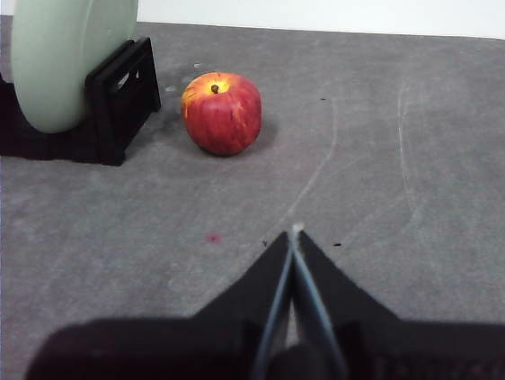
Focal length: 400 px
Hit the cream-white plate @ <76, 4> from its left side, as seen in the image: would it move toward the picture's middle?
yes
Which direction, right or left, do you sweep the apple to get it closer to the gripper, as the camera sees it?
right
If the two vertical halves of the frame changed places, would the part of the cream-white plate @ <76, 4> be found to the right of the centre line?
yes
